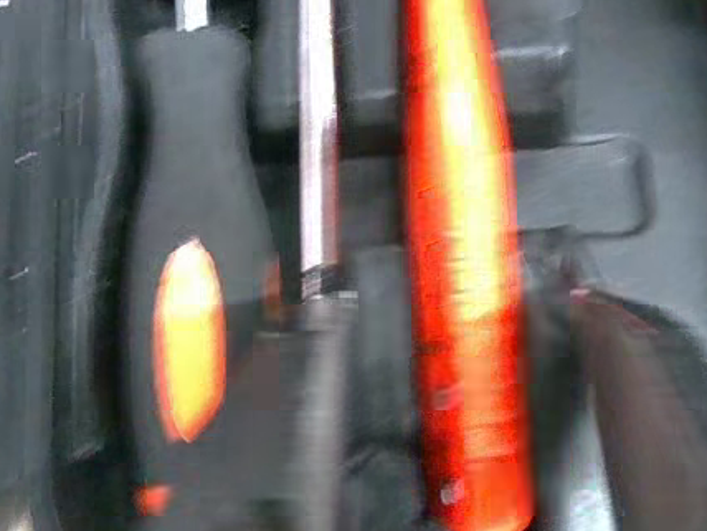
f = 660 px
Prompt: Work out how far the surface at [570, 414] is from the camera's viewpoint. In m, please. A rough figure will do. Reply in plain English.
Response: The surface at [570, 414] is at a depth of 0.10 m.

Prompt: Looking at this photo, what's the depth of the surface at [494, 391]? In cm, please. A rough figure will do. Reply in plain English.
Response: In this image, the depth of the surface at [494, 391] is roughly 11 cm.

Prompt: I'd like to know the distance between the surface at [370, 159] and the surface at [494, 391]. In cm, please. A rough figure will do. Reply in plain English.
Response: Measured in 3D, the distance from the surface at [370, 159] to the surface at [494, 391] is 5 cm.

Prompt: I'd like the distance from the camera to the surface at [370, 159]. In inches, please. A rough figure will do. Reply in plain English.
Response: Looking through the camera, the surface at [370, 159] is about 5 in away.

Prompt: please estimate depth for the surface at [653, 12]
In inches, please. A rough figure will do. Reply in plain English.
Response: From the viewpoint of this photo, the surface at [653, 12] is 5 in away.

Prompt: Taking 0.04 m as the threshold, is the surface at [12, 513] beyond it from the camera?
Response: yep

